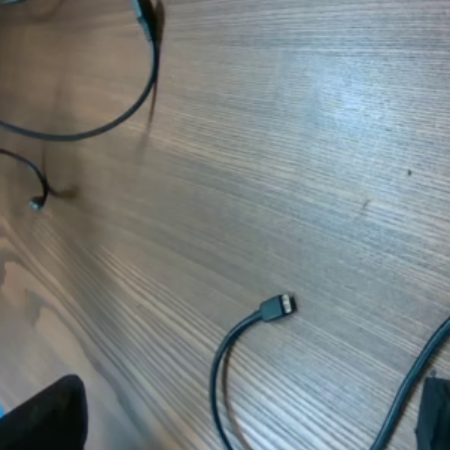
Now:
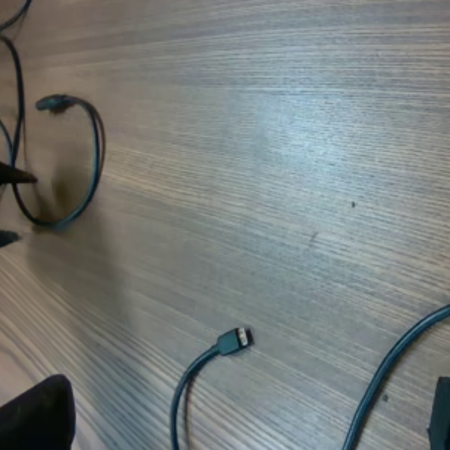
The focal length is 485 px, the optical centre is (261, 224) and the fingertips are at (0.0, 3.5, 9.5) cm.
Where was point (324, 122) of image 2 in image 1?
[381, 86]
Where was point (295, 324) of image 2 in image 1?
[341, 293]
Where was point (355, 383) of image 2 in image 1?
[402, 356]
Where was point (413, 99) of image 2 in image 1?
out of view
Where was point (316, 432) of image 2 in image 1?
[358, 403]
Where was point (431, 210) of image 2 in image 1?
out of view
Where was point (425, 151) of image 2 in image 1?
out of view
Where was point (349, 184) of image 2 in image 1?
[406, 150]
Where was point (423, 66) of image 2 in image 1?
out of view
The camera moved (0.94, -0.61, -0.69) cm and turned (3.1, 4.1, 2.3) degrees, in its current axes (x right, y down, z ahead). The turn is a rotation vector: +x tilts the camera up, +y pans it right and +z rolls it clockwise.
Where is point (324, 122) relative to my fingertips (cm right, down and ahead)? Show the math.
In image 1: (381, 86)
Lens distortion: small, but the point shifts too little to triangulate reliably
Depth by eye ≈ 32.6 cm
Right of the camera = (x − centre x) × depth / focal length = (324 − 261) × 32.6 / 485 = 4.2 cm
Down from the camera = (y − centre y) × depth / focal length = (122 − 224) × 32.6 / 485 = -6.9 cm
From the fingertips = (right, down, depth) − fingertips = (4.2, -6.9, 32.6) − (0.0, 3.5, 9.5) = (4.2, -10.4, 23.1) cm
If I closed now, would that point be between the fingertips? no
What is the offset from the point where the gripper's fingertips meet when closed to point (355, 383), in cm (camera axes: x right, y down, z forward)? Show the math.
In image 1: (402, 356)
Lens distortion: small
Corrected for the turn = (402, 356) rotated by (-3.1, -4.1, -2.3) degrees = (373, 377)
Shift in x = 373 − 355 = 18 px
Pixels from centre = 373 − 261 = 112 px
Depth = (focal length × move right − pixels from centre × move ahead) / shift = (485 × 0.94 − 112 × (-0.69)) / 18 = (455.9 − (-77.28)) / 18 = 533.18 / 18 = 29.6 cm
Right of the camera = (x − centre x) × depth / focal length = (355 − 261) × 29.6 / 485 = 5.7 cm
Down from the camera = (y − centre y) × depth / focal length = (383 − 224) × 29.6 / 485 = 9.7 cm
From the fingertips = (right, down, depth) − fingertips = (5.7, 9.7, 29.6) − (0.0, 3.5, 9.5) = (5.7, 6.2, 20.1) cm
If I closed now, would that point be between the fingertips? no
